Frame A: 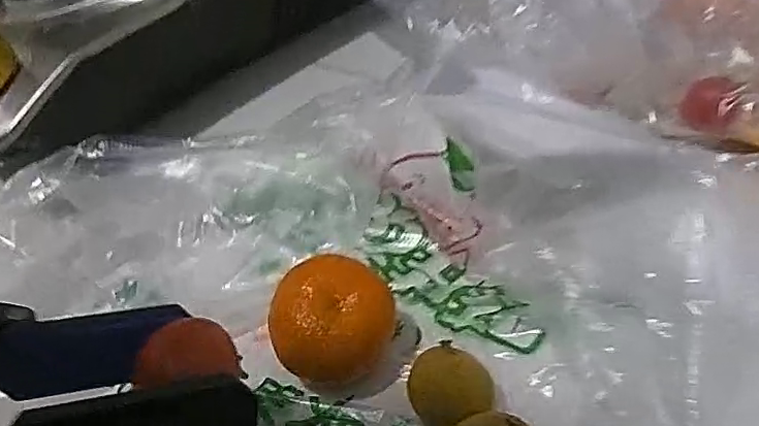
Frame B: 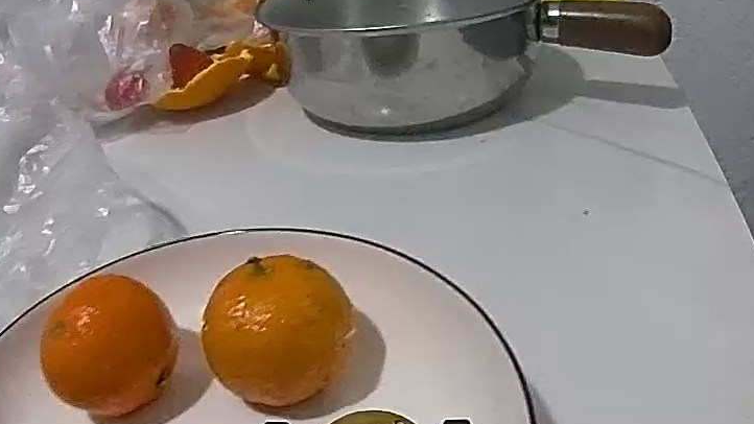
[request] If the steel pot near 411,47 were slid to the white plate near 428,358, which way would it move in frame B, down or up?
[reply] Down.
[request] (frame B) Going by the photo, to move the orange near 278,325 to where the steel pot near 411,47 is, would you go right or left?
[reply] Right.
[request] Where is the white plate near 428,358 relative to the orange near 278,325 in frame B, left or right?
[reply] Right.
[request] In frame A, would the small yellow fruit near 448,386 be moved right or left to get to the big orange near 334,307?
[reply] Left.
